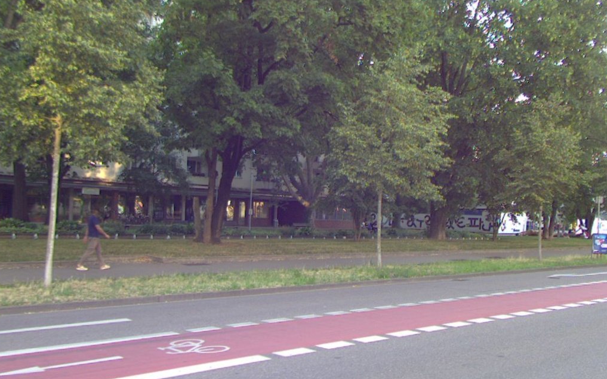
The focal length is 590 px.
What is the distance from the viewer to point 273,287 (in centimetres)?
1339

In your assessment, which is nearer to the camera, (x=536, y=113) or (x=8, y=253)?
(x=8, y=253)

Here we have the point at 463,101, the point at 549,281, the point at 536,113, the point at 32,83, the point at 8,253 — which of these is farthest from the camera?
the point at 536,113

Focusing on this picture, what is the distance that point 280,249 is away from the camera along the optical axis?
22.4 m

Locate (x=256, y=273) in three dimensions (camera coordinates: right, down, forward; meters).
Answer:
(-1.28, 2.19, 15.96)

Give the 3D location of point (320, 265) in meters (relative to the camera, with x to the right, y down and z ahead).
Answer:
(0.51, 2.30, 18.43)

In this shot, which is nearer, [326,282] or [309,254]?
[326,282]

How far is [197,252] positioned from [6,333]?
11821mm

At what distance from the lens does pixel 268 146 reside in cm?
2567

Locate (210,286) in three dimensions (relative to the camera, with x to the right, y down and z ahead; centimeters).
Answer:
(-202, 203, 1266)

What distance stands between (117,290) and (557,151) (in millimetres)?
19711

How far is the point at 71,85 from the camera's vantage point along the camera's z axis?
10.7 meters

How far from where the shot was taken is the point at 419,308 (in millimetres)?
10706

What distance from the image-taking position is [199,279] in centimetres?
1420

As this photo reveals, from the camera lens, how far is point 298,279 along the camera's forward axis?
14502 millimetres

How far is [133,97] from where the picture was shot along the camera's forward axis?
39.1 ft

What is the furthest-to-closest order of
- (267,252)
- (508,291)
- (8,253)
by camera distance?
1. (267,252)
2. (8,253)
3. (508,291)

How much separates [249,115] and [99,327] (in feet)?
32.0

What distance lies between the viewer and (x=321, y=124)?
907 inches

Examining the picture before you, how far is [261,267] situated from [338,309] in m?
7.39

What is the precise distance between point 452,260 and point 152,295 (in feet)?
47.9

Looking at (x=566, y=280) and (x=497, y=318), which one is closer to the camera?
(x=497, y=318)

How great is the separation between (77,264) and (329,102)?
8857 mm
